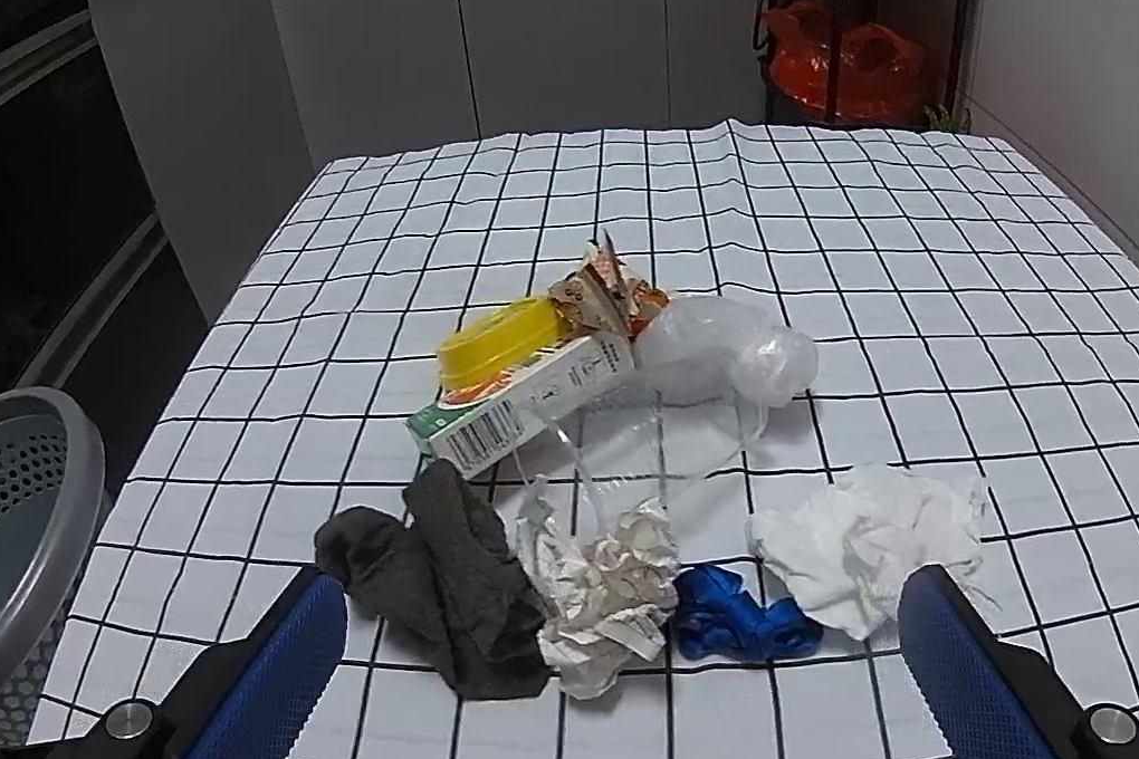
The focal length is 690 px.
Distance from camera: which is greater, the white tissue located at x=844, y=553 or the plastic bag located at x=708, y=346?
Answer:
The plastic bag.
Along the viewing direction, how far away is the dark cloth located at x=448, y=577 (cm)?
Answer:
23.3 centimeters.
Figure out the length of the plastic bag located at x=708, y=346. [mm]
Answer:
83 millimeters.
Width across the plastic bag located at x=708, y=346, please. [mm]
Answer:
44 millimeters.
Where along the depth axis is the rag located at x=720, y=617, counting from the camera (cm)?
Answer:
23.6 centimeters.
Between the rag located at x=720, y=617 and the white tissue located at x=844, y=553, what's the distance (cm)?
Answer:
5.2 centimeters.
